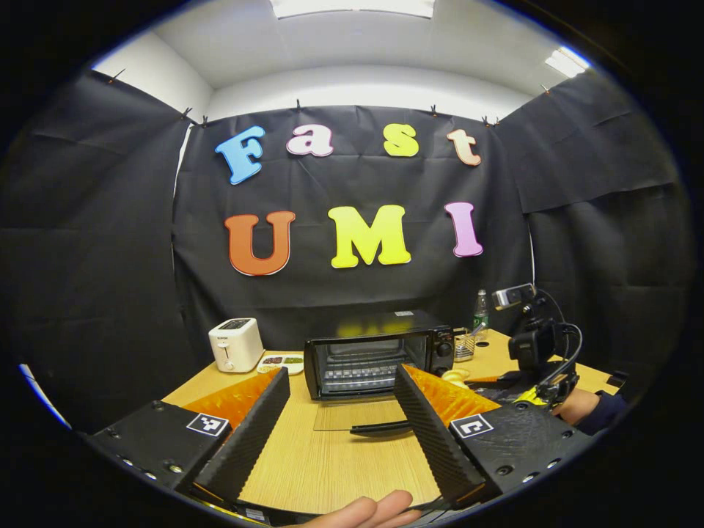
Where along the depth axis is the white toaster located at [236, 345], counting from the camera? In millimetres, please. approx. 587 mm
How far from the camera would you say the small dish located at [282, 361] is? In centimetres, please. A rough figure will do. approx. 68 cm
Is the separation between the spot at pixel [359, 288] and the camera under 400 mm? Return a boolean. false
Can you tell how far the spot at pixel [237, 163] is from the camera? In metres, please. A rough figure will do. approx. 0.95 m
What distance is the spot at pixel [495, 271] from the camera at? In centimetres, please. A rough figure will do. approx. 99 cm
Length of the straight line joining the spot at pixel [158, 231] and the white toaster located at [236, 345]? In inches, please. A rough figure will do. approx. 26 in
